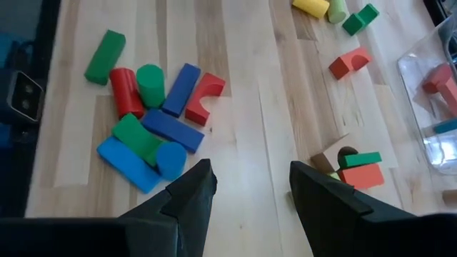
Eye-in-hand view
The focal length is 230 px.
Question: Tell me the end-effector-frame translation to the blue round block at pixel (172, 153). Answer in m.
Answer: left 0.070, then down 0.048, then forward 0.110

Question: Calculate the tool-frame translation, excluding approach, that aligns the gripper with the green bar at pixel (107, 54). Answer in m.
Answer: left 0.172, then up 0.041

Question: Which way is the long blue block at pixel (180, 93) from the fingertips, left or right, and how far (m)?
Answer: left 0.080

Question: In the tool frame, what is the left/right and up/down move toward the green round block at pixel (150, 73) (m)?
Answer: left 0.101, then up 0.023

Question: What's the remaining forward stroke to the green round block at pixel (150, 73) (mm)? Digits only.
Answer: 163

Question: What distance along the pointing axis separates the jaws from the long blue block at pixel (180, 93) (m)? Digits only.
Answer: 0.205

